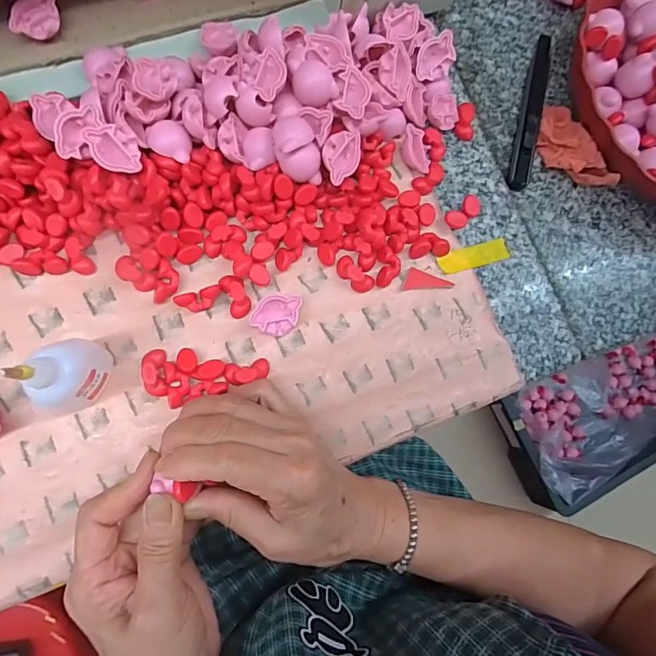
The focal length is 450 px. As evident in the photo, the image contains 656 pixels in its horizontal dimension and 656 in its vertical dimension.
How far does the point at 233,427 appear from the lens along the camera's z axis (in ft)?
0.82

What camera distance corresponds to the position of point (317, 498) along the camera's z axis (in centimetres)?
24.4

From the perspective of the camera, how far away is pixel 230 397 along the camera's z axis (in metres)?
0.27

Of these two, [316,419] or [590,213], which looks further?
[590,213]

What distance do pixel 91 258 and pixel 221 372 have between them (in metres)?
0.12

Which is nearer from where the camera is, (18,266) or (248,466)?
(248,466)

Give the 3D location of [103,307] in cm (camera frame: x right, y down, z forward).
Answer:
(-15.5, -1.4, 31.0)

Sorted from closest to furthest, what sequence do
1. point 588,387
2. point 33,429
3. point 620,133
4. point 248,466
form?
point 248,466, point 33,429, point 620,133, point 588,387

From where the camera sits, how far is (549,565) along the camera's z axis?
0.30 meters

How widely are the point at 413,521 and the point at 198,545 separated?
7.41 inches

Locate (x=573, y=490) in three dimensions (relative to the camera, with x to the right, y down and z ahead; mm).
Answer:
(538, 356, 980)

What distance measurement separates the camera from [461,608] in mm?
247

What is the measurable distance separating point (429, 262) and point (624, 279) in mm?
178

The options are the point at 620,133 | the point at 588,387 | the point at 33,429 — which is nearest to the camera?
the point at 33,429

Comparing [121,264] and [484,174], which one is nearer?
[121,264]

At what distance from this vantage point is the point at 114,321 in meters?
0.31

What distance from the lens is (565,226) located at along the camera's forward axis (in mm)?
382

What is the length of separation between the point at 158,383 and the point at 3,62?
0.26 m

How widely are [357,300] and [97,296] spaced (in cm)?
18.3

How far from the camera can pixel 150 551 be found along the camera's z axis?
0.789 ft

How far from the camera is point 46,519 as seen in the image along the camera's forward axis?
0.29 metres

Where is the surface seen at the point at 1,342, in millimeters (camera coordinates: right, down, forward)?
(-218, 10, 299)

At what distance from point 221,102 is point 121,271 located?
133mm
